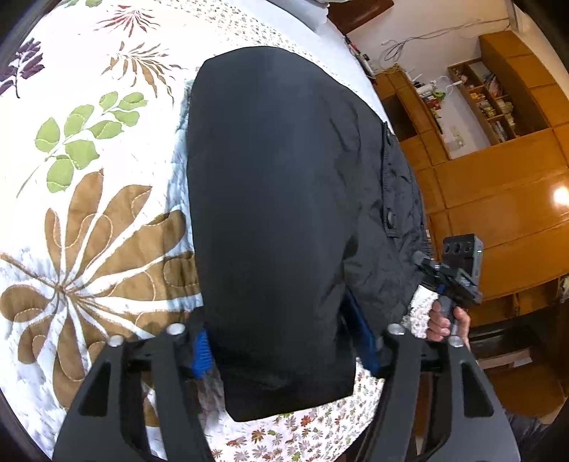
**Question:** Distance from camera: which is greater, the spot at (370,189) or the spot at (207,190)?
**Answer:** the spot at (370,189)

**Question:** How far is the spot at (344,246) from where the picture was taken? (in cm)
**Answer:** 10.8 cm

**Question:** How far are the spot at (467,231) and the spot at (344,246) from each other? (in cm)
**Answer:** 173.7 cm

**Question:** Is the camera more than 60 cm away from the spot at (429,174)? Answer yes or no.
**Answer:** yes

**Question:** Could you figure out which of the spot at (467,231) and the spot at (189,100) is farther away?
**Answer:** the spot at (467,231)

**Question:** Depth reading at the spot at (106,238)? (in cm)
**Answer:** 8.8 cm

